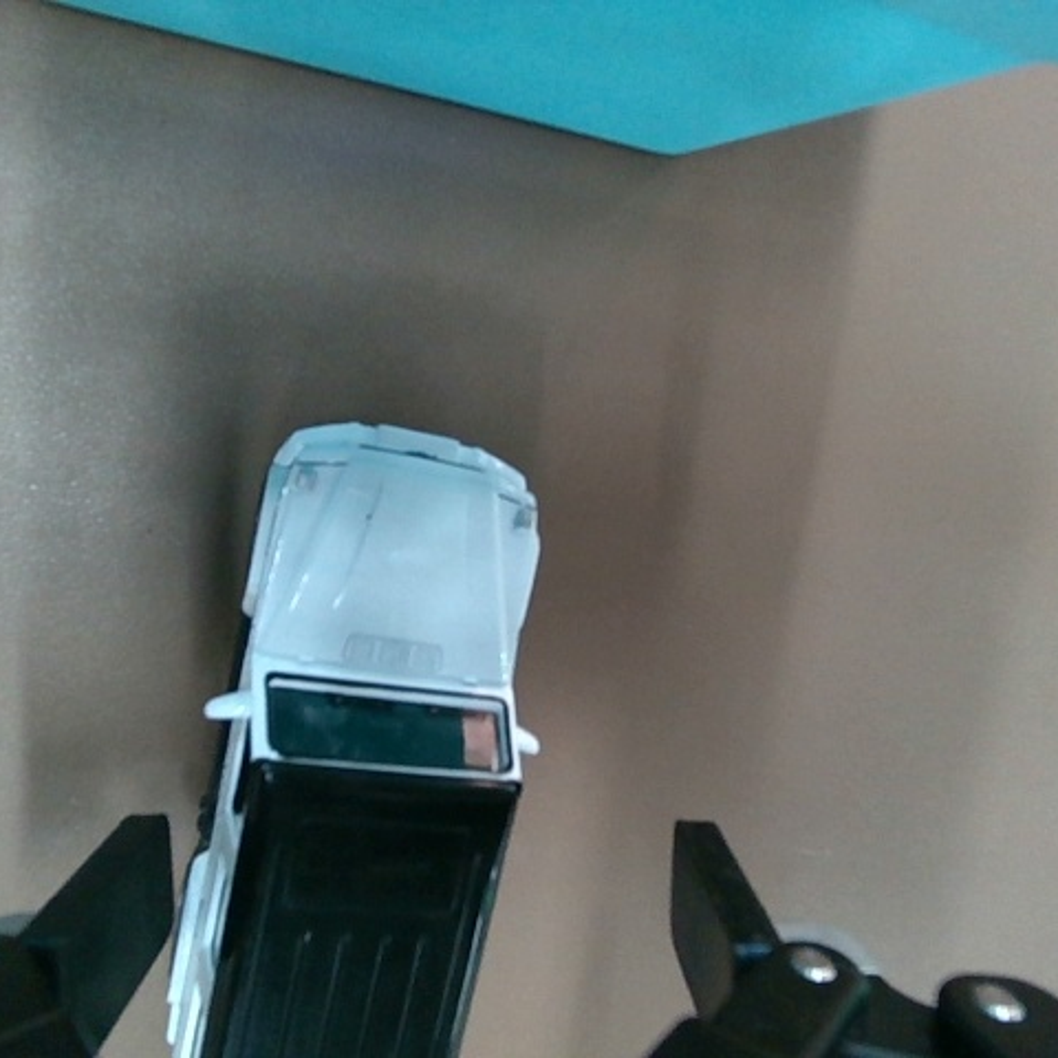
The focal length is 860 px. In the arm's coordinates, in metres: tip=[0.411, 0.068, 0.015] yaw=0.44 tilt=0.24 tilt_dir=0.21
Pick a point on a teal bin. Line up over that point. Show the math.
Teal bin: pixel (653, 76)
Where the gripper would land: (429, 842)
Gap right in the picture ≈ 0.034 m
Gap up in the picture ≈ 0.133 m
Picture right, in the arm's axes = (cos(yaw), sin(yaw)) = (cos(0.44), sin(0.44)) = (0.905, 0.426)
Picture up, in the arm's axes = (-sin(yaw), cos(yaw)) = (-0.426, 0.905)
Move = gap right · picture right + gap up · picture up = 0.034 · (0.905, 0.426) + 0.133 · (-0.426, 0.905) = (-0.026, 0.135) m
Goal = tip + move = (0.411, 0.068) + (-0.026, 0.135) = (0.385, 0.203) m
Distance to move = √((-0.026)² + 0.135²) = 0.137 m
Lined up already (within 0.02 m)? 0.137 ≥ 0.02, so no
